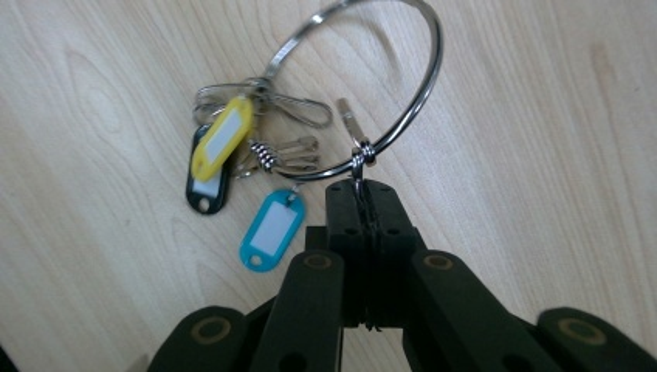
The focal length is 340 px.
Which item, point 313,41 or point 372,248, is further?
point 313,41

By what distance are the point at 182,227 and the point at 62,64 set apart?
3.88 inches

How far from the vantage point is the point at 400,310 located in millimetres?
80

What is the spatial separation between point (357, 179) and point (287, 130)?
5.4 cm

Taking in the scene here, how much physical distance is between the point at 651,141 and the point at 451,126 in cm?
9.7

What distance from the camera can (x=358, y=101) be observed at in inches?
6.45

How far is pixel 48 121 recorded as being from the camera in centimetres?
16.9

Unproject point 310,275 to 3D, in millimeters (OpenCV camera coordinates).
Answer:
(-4, 18, 68)

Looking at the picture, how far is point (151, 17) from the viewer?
160mm

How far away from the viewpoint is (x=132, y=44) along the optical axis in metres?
0.162

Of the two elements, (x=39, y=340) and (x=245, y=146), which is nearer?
(x=245, y=146)

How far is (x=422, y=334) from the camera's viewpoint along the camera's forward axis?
0.215ft

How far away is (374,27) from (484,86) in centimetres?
6.0

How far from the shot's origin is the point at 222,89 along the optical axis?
0.164 meters

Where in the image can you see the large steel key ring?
(364, 86)

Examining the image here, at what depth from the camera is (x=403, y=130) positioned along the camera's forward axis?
165mm

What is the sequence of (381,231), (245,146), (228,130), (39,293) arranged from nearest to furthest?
(381,231)
(228,130)
(245,146)
(39,293)

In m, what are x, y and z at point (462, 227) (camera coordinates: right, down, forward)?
(0.070, 0.021, 0.174)
